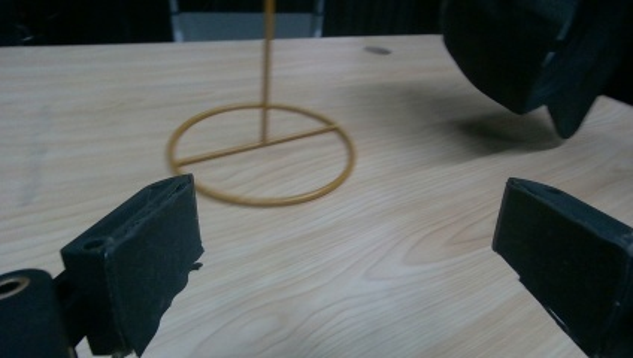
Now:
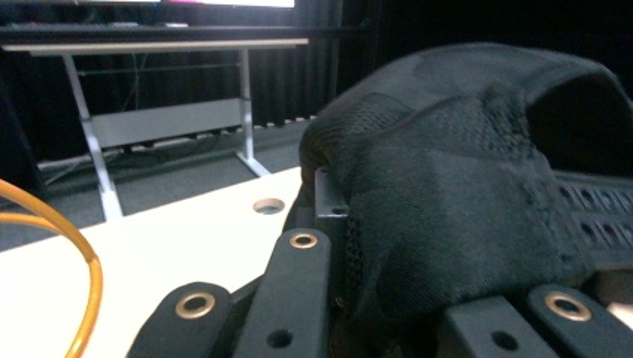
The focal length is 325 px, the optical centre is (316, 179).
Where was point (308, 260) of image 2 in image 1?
out of view
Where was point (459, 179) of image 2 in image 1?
out of view
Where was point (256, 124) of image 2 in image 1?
hidden
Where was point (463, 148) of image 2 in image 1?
out of view
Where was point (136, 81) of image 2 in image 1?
out of view
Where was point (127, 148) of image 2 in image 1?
hidden
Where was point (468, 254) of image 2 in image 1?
out of view
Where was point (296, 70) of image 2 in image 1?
out of view
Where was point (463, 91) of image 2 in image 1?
out of view
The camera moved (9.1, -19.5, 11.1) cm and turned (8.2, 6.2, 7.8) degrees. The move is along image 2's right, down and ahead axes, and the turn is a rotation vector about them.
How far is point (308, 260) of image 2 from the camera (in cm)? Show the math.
Same point in image 1: out of view, so can't triangulate
Depth ≈ 6.9 cm
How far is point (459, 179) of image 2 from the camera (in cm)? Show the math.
Same point in image 1: out of view, so can't triangulate
Depth ≈ 7.2 cm
